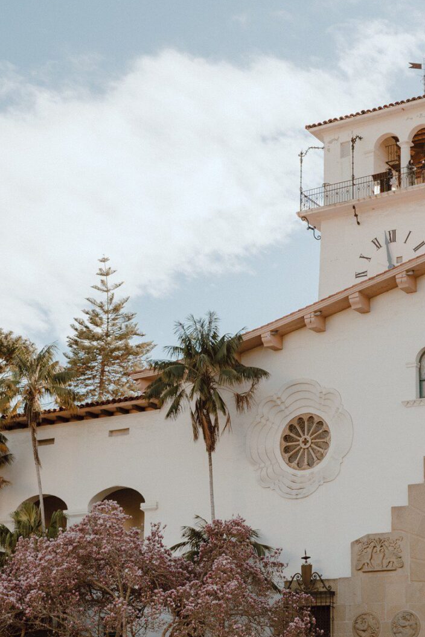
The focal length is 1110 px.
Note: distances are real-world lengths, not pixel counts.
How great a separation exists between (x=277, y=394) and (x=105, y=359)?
31414 mm

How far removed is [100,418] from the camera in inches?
1284

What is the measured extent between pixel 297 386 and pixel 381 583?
5790mm

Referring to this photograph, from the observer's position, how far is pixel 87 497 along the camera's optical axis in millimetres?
32069

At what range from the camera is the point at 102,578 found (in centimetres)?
2510

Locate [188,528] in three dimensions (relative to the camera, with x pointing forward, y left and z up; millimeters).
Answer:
(28505, 621, -5466)

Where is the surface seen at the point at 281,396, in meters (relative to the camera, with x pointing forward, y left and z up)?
(29.26, -1.81, -2.07)

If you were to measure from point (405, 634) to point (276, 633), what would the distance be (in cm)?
298

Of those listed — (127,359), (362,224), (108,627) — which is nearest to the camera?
(108,627)

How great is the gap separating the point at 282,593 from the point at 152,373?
23.7 ft

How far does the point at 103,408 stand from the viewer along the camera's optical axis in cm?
3208

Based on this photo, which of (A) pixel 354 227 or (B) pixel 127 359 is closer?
(A) pixel 354 227

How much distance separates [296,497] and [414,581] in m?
3.90

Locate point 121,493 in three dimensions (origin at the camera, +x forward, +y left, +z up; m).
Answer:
(33.78, 2.82, -5.37)

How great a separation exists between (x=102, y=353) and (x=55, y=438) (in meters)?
26.7

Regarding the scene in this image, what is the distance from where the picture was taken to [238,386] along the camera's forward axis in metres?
29.8

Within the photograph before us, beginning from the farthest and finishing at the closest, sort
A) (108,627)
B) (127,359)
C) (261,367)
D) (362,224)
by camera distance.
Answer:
(127,359)
(362,224)
(261,367)
(108,627)

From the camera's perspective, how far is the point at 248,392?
29.6 m

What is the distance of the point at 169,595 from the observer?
2455 centimetres

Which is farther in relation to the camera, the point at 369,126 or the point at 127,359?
the point at 127,359

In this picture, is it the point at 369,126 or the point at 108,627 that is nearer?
the point at 108,627

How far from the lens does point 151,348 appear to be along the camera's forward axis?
60.9 meters

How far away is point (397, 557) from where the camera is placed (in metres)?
25.9
